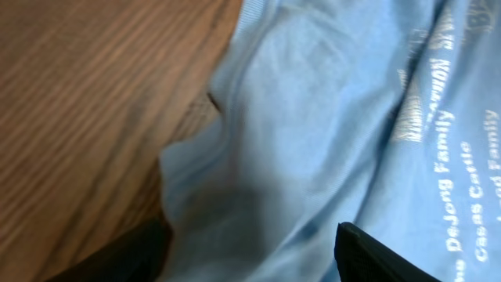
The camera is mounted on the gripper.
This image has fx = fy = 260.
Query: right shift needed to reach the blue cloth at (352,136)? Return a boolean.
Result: true
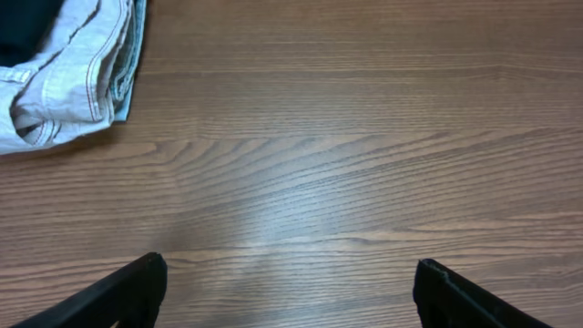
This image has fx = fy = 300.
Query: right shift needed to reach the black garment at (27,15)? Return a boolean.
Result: false
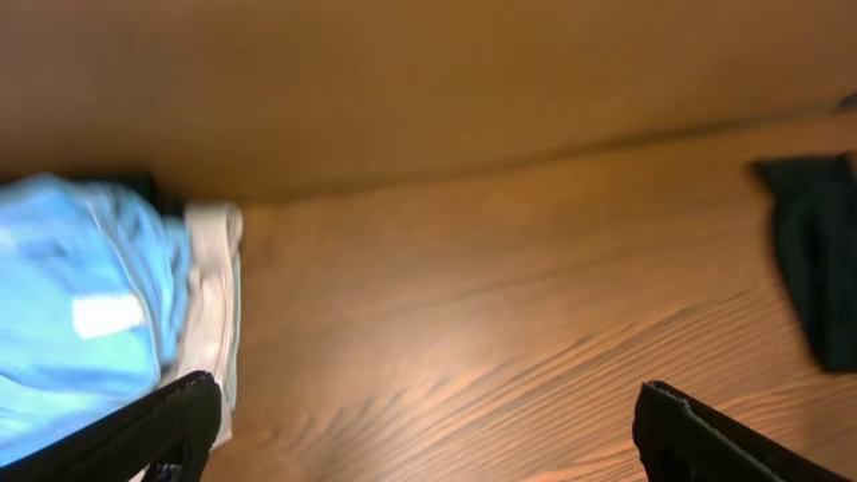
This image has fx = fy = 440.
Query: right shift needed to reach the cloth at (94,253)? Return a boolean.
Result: false
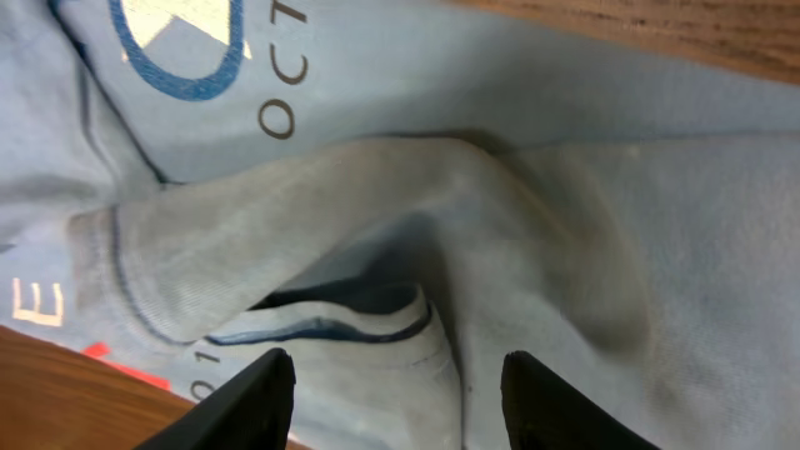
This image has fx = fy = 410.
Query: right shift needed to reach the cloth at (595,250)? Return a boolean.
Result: true
